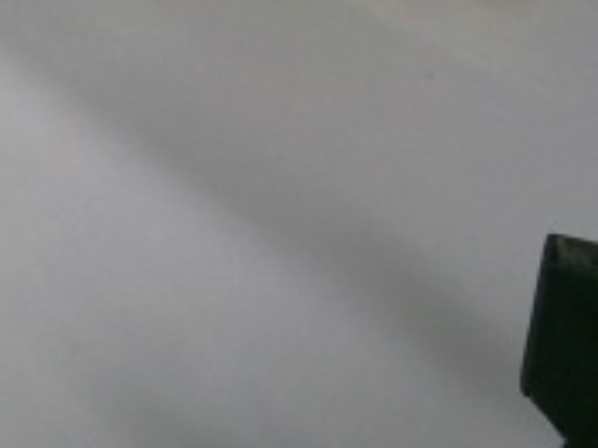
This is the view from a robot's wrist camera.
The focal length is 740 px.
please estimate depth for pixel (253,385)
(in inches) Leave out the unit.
6.3

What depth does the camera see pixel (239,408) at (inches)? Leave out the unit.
6.2

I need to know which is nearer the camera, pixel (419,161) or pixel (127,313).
pixel (127,313)

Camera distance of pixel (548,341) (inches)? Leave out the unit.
3.9

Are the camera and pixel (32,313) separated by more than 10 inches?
No.

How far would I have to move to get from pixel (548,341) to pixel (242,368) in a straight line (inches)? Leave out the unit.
3.1

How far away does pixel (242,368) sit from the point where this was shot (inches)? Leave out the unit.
6.4

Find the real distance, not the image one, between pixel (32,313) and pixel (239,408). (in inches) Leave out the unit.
2.1

